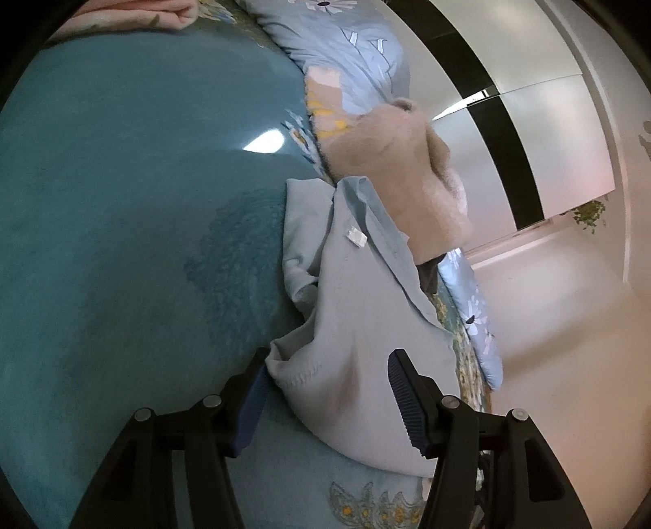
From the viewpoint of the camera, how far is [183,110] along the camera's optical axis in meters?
0.127

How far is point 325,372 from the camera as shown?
0.426 feet

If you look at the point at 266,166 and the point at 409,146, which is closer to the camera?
the point at 266,166

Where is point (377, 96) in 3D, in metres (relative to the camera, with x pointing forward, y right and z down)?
(0.594, 0.142, -0.575)

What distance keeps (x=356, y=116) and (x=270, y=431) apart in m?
0.388

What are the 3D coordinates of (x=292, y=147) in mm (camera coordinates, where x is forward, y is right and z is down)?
(242, -42, -150)

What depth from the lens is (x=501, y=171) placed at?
4.408 ft

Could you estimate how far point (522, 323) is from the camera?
2007 millimetres

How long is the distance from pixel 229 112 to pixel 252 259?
0.148 m

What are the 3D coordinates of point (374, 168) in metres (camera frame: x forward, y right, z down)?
(0.267, 0.052, -0.136)

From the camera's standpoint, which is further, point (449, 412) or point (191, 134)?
point (191, 134)

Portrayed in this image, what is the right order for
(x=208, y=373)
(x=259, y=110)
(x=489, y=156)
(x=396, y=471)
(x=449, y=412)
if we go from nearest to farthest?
(x=449, y=412), (x=208, y=373), (x=396, y=471), (x=259, y=110), (x=489, y=156)

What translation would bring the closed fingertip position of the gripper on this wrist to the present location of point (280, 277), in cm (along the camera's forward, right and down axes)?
(2.6, -3.2, -3.9)

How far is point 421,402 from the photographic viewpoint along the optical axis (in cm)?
7.7

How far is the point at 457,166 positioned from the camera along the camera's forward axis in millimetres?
1448

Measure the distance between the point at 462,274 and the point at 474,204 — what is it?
1222 millimetres

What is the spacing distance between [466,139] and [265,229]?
177.5 centimetres

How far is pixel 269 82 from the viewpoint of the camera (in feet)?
0.849

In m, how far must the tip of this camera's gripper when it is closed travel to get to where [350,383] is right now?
0.035

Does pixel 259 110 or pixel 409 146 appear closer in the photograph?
pixel 259 110

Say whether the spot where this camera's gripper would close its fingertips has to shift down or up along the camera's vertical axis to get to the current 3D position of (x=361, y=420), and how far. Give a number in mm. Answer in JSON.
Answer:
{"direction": "down", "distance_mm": 55}

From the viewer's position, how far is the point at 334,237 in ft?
0.618

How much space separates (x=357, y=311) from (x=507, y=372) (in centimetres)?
246.3

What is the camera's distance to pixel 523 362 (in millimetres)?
1758

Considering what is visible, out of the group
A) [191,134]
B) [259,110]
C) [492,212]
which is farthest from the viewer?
[492,212]

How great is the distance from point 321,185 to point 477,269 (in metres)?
3.363

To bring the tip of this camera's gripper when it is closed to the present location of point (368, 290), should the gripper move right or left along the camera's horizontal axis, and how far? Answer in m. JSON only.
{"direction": "right", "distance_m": 0.032}
